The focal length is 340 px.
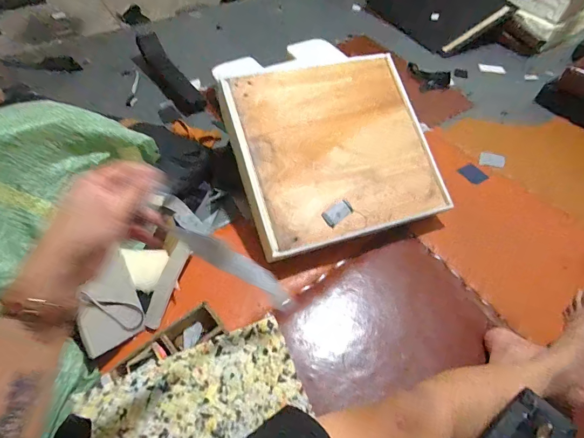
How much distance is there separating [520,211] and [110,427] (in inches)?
51.17

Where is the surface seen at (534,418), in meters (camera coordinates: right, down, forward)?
(0.379, 0.312, 0.531)

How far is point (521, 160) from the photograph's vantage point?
1.151 metres

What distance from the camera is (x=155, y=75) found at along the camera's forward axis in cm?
140.0

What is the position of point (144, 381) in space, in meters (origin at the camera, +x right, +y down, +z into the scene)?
(-0.258, 0.285, 0.596)

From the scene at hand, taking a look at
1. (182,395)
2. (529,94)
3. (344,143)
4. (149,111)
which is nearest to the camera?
(182,395)

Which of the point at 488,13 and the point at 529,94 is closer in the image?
the point at 529,94

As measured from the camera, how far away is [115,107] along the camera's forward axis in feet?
4.075

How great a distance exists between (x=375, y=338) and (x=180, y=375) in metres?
0.438

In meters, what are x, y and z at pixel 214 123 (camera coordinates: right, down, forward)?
(-0.283, -0.349, 1.238)

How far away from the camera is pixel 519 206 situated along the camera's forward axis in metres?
1.171

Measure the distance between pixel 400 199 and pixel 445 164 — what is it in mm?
532

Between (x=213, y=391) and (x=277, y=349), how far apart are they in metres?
0.133

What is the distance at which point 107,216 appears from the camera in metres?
0.329

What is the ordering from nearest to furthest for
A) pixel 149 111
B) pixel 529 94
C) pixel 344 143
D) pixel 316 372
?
pixel 316 372, pixel 344 143, pixel 149 111, pixel 529 94

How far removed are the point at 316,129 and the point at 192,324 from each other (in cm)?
58.9

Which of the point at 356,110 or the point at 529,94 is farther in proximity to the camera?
the point at 529,94

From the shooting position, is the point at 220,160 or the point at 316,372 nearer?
the point at 316,372

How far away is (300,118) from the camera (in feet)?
3.068

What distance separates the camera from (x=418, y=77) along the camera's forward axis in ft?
5.034

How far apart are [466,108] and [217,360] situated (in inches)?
54.79

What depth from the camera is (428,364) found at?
0.757 metres

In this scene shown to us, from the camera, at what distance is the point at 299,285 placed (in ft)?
2.835
